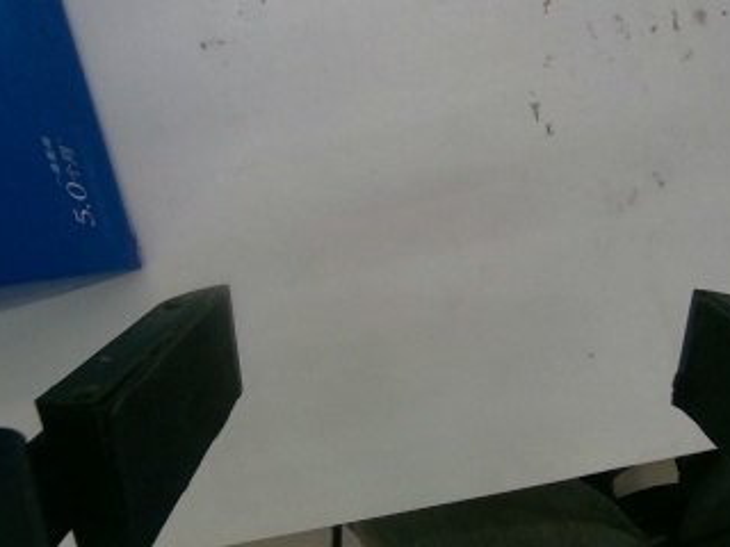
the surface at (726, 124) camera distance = 19.4 cm
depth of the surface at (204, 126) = 22.1 cm
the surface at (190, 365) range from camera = 8.2 cm
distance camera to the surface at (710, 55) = 19.3 cm
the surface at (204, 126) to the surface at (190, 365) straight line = 16.5 cm
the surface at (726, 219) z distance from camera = 19.8 cm
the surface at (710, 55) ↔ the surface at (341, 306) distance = 18.8 cm
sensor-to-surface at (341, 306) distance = 22.1 cm
